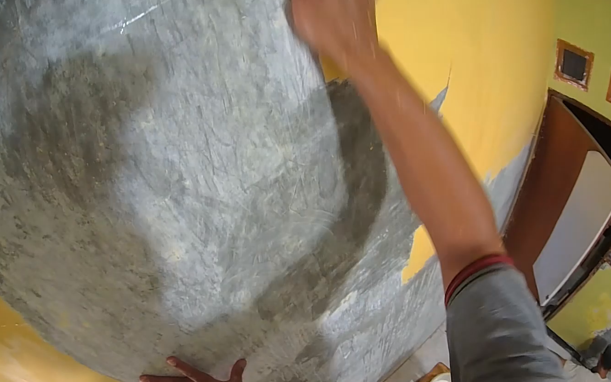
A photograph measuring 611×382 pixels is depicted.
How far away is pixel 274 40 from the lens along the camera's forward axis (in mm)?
232

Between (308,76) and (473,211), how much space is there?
215 millimetres

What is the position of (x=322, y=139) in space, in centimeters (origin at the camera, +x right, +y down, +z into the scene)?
(2.0, -6.0, 32.2)

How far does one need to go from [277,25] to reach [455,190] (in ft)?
0.750

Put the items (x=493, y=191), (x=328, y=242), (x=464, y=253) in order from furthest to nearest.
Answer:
(x=493, y=191) → (x=328, y=242) → (x=464, y=253)

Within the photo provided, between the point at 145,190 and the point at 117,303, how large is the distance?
0.135m

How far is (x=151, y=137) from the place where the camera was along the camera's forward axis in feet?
0.670

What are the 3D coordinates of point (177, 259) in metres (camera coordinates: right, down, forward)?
(-0.135, 0.069, 0.268)

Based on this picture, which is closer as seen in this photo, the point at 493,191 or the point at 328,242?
the point at 328,242

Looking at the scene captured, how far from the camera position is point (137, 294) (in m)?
0.250

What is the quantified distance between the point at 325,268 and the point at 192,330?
0.755 feet

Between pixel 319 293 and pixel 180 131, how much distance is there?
368 millimetres

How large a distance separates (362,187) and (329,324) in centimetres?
33.5

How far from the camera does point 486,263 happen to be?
234 millimetres

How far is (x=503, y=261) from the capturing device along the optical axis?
231 mm

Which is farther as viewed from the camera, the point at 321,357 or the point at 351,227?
the point at 321,357

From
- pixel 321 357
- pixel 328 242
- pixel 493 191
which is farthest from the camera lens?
pixel 493 191

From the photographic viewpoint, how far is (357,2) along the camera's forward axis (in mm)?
216

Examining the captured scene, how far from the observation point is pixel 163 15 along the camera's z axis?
16.5 centimetres

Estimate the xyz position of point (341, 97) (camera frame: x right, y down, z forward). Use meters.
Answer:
(0.040, -0.108, 0.308)

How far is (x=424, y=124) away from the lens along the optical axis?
24.0cm

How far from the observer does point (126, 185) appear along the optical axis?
8.12 inches
